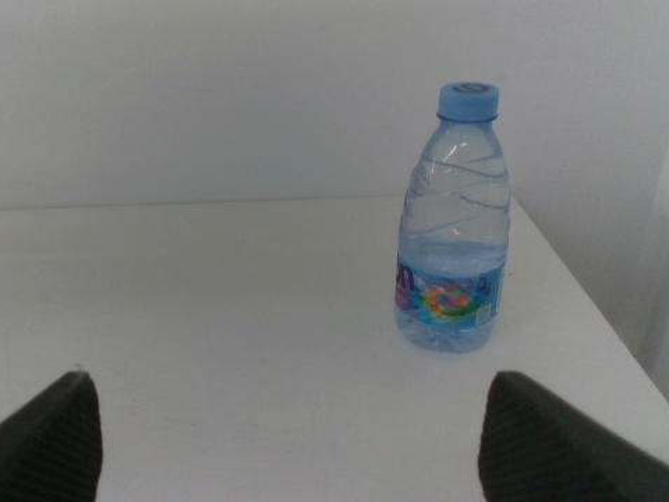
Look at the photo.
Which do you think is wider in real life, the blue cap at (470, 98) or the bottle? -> the bottle
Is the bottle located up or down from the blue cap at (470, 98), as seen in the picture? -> down
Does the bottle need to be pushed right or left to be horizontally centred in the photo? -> left
